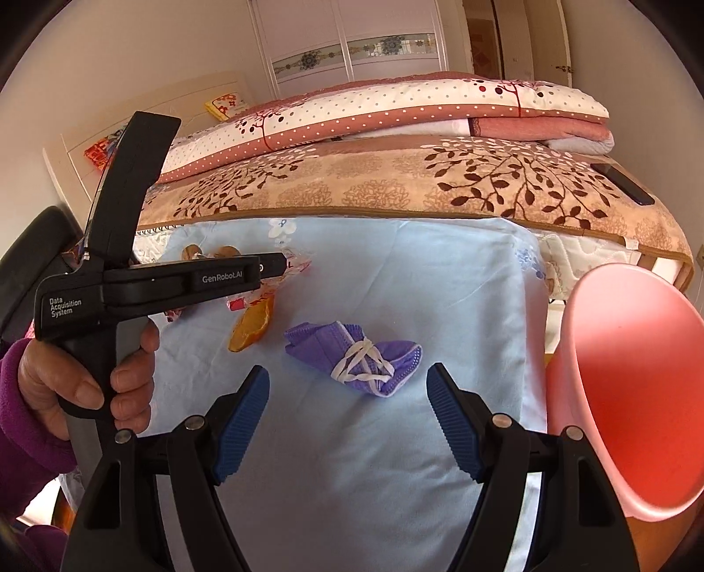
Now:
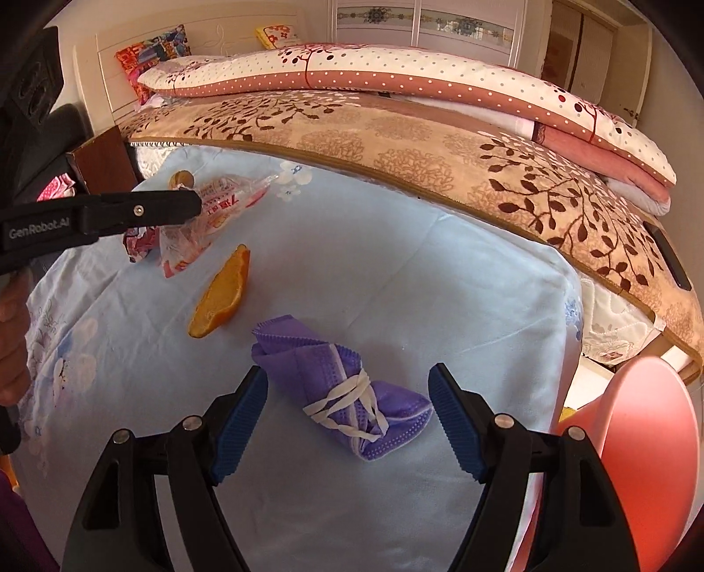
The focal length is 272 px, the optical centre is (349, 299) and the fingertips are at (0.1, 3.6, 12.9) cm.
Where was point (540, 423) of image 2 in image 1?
[515, 340]
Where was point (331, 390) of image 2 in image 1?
[346, 352]
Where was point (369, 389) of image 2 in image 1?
[374, 348]
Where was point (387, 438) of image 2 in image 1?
[395, 376]
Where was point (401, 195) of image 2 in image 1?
[368, 218]
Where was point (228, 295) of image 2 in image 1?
[258, 322]
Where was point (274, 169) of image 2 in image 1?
[265, 227]
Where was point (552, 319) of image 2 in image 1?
[506, 267]
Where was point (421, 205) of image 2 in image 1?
[384, 221]
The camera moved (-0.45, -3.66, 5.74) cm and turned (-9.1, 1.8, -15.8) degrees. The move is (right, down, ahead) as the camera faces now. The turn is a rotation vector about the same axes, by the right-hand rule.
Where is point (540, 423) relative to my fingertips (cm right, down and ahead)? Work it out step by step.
In image 1: (515, 340)
Lens distortion: too large to triangulate
Depth by eye ≈ 11.1 cm
Right of the camera ≈ 10.6 cm
Down from the camera ≈ 6.9 cm
From the fingertips = (right, down, depth) − fingertips = (10.6, 6.9, 11.1) − (0.1, 3.6, 12.9) = (10.5, 3.3, -1.8) cm
Between the fingers? no
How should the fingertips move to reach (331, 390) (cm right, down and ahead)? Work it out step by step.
In image 1: (346, 352)
Lens distortion: small
Without the rotation = (346, 352) rotated by (9.1, -1.8, 15.8) degrees = (329, 305)
Disparity in y = 305 − 390 = -85 px
Pixels from centre = 305 − 299 = 6 px
Depth = (focal length × move down − pixels from centre × move ahead) ÷ disparity = (272 × (-3.66) − 6 × 5.74) ÷ (-85) = (-995.52 − 34.44) ÷ (-85) = -1029.96 ÷ (-85) = 12.1 cm
Right of the camera ≈ -0.8 cm
Down from the camera ≈ 4.2 cm
From the fingertips = (right, down, depth) − fingertips = (-0.8, 4.2, 12.1) − (0.1, 3.6, 12.9) = (-0.9, 0.6, -0.8) cm
Between the fingers? yes
